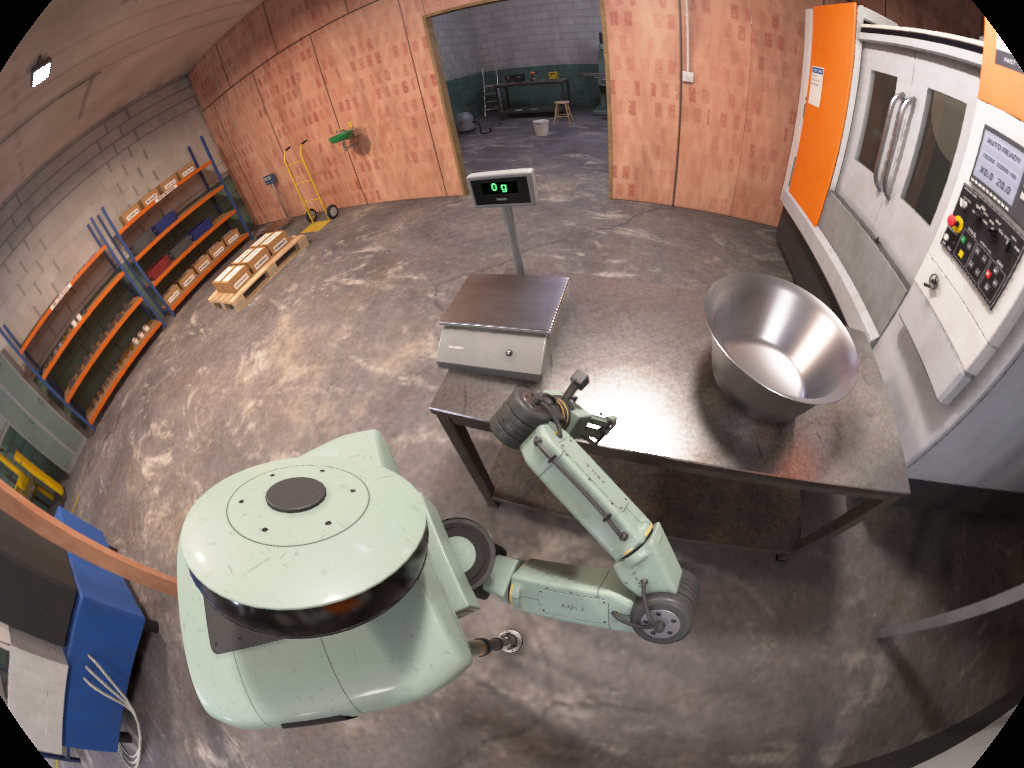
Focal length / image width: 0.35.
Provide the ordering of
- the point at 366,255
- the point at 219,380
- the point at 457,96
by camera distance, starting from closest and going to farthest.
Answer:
the point at 219,380
the point at 366,255
the point at 457,96

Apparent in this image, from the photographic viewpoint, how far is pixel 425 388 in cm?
196.3

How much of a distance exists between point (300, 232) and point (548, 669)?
5.202 m

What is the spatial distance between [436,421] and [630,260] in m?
1.791

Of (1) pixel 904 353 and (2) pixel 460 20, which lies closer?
(1) pixel 904 353

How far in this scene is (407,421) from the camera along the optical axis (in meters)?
1.840

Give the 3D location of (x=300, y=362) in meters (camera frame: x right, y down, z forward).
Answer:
(-1.515, -0.154, 2.283)

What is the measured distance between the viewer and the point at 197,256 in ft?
13.038

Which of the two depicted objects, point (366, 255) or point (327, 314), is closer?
point (327, 314)

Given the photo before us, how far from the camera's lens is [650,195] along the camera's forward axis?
9.725 feet

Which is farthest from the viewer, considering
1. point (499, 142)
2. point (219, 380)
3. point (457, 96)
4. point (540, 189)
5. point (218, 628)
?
point (457, 96)

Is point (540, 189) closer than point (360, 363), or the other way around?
point (360, 363)

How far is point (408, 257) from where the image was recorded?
9.546 ft

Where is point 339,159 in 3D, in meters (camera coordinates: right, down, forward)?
(-2.156, -2.806, 3.551)

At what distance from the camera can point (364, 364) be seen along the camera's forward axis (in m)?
2.158

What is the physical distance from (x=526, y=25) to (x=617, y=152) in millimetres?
6807

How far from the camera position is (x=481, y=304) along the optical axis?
97.5 centimetres

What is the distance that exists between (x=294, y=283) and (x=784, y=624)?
438.1 cm

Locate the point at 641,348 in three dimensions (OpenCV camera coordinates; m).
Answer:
(0.348, -0.095, 0.926)

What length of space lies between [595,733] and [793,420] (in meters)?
1.256

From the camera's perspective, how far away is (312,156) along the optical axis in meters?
3.569

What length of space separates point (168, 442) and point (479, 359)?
3040 mm

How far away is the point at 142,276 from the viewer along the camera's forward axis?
311.1cm
